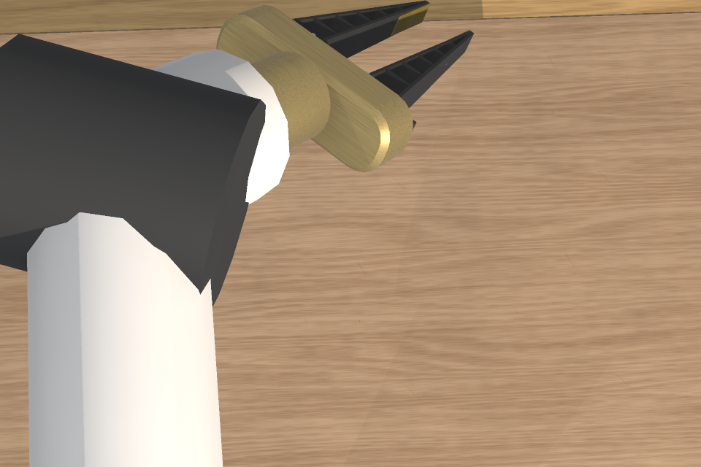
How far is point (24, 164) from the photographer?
45.1 centimetres

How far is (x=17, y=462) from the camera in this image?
37.28 inches

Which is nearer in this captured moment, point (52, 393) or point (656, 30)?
point (52, 393)

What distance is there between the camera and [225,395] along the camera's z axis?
963 mm

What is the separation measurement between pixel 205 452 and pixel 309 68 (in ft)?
0.663

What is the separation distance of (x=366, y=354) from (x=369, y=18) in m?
0.374

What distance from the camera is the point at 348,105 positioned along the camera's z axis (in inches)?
22.55

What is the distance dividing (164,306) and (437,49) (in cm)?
26.5

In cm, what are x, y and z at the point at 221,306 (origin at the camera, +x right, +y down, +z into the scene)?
(-10.1, 5.7, 97.9)

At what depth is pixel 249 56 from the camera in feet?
1.954

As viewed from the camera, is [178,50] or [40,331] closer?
[40,331]

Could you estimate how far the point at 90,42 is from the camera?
1024 mm

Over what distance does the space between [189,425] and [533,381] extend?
0.575 m

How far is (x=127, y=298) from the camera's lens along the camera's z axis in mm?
441

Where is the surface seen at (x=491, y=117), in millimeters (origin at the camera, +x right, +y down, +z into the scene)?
(116, -95, 1021)

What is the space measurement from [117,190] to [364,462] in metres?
0.549

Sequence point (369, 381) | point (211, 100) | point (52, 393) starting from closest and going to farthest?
point (52, 393) < point (211, 100) < point (369, 381)

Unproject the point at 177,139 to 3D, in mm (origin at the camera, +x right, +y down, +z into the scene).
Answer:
(-63, -34, 453)

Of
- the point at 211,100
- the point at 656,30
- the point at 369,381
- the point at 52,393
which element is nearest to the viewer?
the point at 52,393

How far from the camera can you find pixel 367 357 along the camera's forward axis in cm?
97.4

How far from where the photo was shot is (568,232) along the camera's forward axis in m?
1.002

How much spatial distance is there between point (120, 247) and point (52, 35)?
2.041 feet
